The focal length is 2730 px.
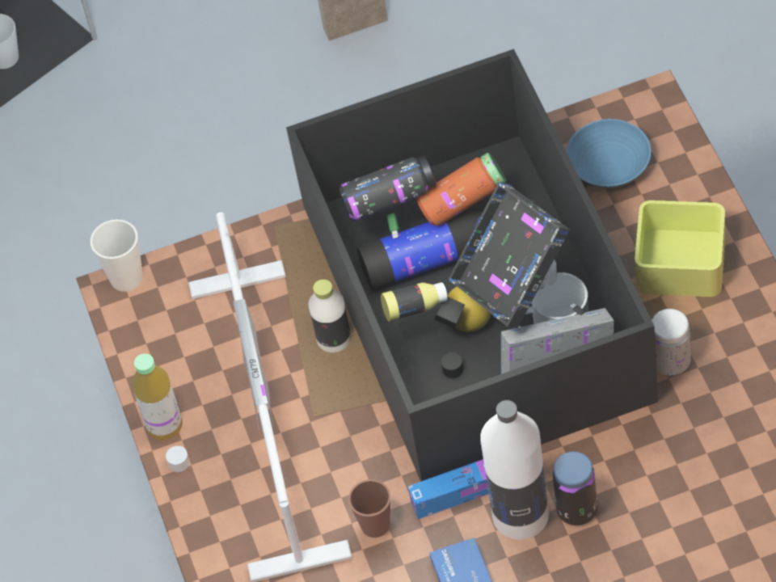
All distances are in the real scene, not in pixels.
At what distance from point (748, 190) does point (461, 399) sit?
5.259 ft

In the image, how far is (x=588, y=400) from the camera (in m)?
4.275

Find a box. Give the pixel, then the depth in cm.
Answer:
[449, 490], 424.5 cm

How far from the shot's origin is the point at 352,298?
4.364m

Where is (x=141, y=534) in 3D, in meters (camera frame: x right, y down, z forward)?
(-0.476, 0.470, 5.267)

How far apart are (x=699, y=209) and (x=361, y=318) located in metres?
0.597

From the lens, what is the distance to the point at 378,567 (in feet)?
13.895

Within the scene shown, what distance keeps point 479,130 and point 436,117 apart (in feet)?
0.337

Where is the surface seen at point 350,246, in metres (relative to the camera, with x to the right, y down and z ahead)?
(-0.063, -0.074, 4.586)

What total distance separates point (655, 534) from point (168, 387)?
0.798 meters

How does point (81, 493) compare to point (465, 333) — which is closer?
point (465, 333)

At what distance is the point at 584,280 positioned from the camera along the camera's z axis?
14.754 ft

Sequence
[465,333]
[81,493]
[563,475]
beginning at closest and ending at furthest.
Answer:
[563,475] < [465,333] < [81,493]

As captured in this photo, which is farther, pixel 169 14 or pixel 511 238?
pixel 169 14

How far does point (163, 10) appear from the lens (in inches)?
237.13

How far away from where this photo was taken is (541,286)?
14.253 feet

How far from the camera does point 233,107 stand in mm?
5845

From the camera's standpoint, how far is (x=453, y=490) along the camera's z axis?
4244 millimetres

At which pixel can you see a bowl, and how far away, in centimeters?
[609, 153], 463.8 centimeters
